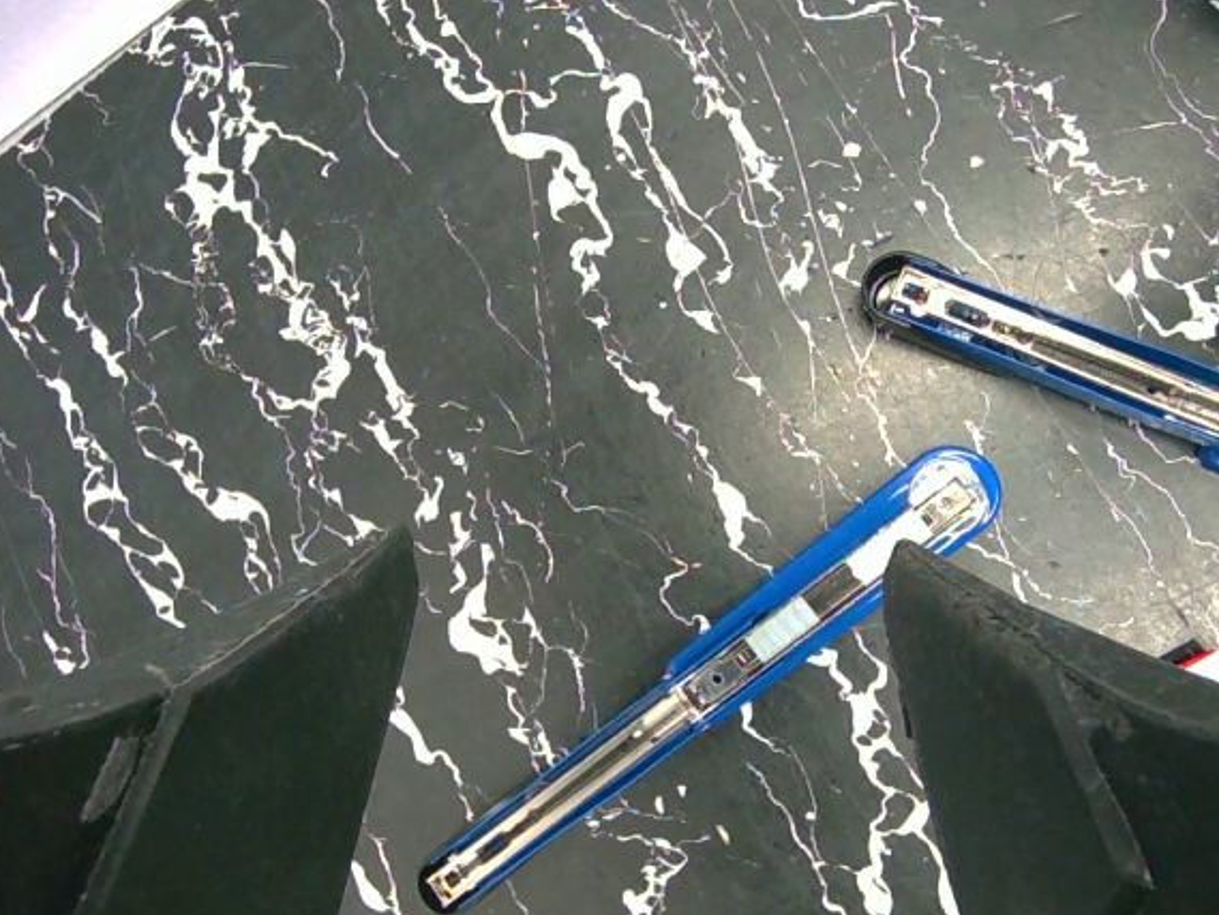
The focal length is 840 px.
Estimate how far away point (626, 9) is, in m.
0.364
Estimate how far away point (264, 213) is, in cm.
40.2
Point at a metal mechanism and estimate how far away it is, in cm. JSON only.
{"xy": [943, 498], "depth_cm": 31.7}
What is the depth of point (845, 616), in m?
0.322
